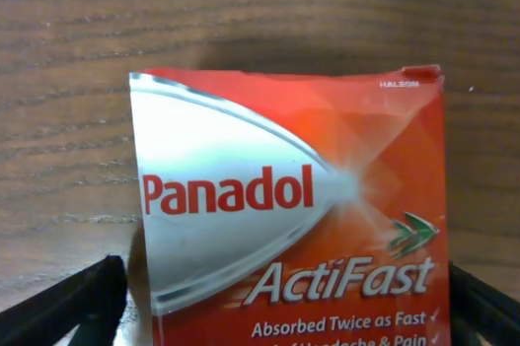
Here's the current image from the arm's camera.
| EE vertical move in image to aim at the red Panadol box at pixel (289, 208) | Up. |
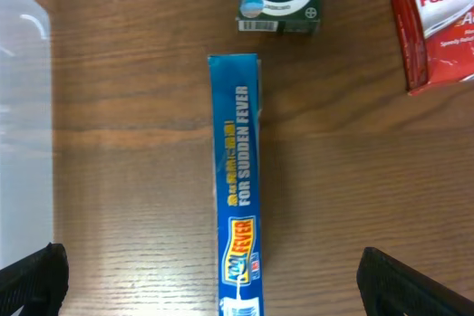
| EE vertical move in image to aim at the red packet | Up. |
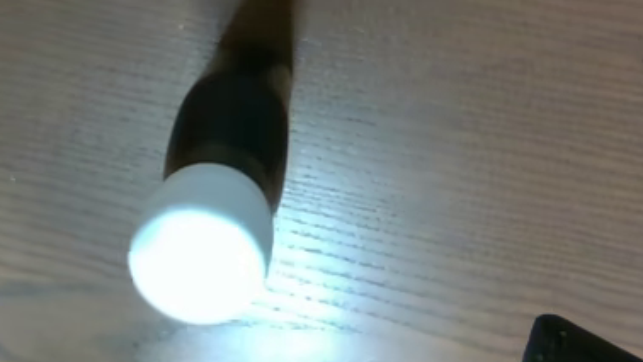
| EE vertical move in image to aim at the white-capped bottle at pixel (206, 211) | Up. |
